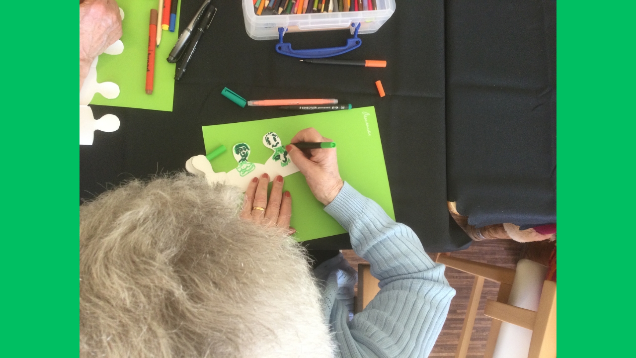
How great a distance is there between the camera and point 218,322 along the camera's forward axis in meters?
0.38

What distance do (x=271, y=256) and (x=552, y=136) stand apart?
2.36 ft

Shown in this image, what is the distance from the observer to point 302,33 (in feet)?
2.56

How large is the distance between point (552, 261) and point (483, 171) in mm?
353

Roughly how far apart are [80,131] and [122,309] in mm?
472

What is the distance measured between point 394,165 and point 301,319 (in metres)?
0.43

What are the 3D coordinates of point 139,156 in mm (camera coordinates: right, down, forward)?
(-370, -47, 702)

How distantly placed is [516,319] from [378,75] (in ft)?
2.15

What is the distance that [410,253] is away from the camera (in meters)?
0.71

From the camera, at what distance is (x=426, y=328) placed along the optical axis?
656 millimetres

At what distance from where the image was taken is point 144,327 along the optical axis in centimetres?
36

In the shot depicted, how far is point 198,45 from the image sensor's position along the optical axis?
75 cm

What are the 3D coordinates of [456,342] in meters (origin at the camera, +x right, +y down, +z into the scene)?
(0.61, 0.72, 1.50)

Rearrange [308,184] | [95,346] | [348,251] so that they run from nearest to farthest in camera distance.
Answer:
[95,346] → [308,184] → [348,251]

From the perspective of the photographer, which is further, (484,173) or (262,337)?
(484,173)

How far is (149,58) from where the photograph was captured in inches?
28.1

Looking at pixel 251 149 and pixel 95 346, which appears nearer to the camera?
pixel 95 346

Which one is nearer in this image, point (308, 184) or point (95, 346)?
point (95, 346)

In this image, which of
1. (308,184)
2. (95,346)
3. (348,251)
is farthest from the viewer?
(348,251)

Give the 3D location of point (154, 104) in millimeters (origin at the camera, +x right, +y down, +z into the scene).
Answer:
(-346, -157, 718)

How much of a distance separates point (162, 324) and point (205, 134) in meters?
0.44

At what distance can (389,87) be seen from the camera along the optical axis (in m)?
0.78

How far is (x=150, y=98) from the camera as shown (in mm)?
717
